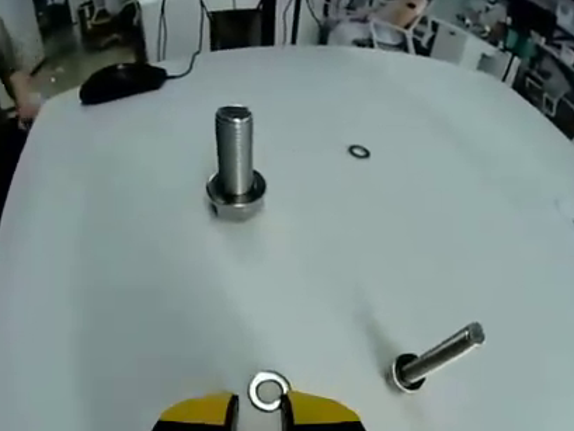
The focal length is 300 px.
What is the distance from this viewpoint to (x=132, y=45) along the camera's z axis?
2795mm

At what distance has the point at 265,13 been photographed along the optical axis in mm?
641

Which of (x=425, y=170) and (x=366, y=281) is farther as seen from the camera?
(x=425, y=170)

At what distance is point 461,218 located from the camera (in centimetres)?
21.3

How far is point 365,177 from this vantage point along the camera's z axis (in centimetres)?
22.7

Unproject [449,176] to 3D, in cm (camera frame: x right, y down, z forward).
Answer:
(15.4, -4.2, 25.1)

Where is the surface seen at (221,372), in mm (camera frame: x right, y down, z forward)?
(-29, 71, 119)

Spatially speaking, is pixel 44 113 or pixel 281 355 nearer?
pixel 281 355

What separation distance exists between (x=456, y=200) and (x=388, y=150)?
76mm

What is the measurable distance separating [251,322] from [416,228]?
13.2 cm

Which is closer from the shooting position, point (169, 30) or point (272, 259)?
point (272, 259)

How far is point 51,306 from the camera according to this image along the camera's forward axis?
126mm

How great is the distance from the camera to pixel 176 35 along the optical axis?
152.8cm

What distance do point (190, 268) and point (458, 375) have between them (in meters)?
0.16

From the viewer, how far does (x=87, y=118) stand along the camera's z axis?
0.27 metres

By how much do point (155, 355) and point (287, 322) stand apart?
6.8cm

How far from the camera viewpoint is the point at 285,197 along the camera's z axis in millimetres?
201
